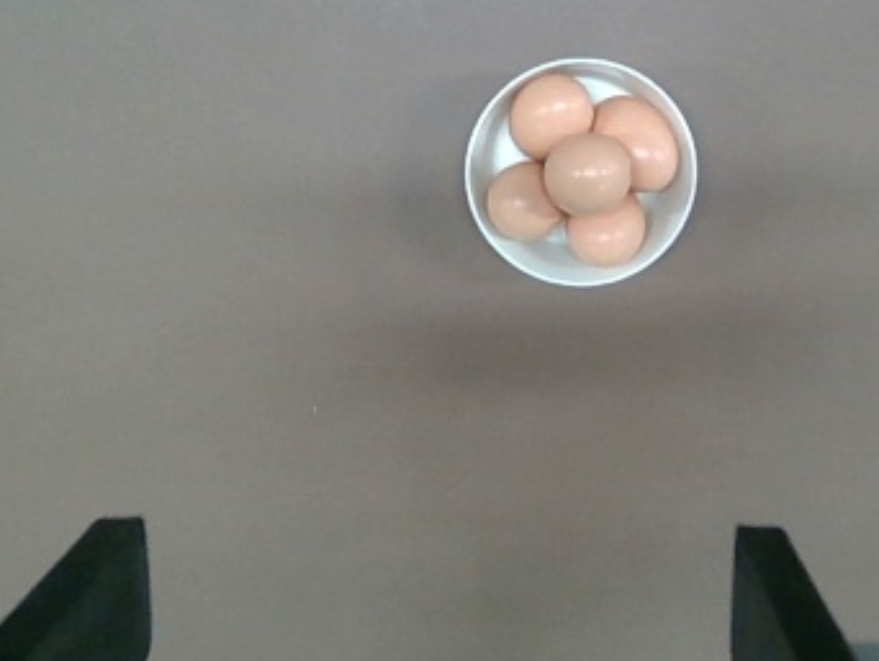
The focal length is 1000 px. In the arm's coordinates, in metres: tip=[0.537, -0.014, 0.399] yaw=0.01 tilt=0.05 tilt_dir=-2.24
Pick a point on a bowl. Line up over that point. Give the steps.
Bowl: at (530, 253)
Spot straight below the gripper: (507, 194)
Error right in the picture ≈ 0.012 m
Error up in the picture ≈ -0.035 m
Picture right, in the arm's axes = (cos(yaw), sin(yaw)) = (cos(0.01), sin(0.01)) = (1.000, 0.010)
Picture up, in the arm's axes = (-sin(yaw), cos(yaw)) = (-0.010, 1.000)
Move = error right * picture right + error up * picture up = 0.012 * (1.000, 0.010) + (-0.035) * (-0.010, 1.000) = (0.012, -0.035) m
New position = tip + move = (0.537, -0.014) + (0.012, -0.035) = (0.549, -0.049) m
Length of the move = sqrt(0.012^2 + (-0.035)^2) = 0.037 m
Lined up before moving (within 0.02 m)? 0.037 >= 0.02, so no
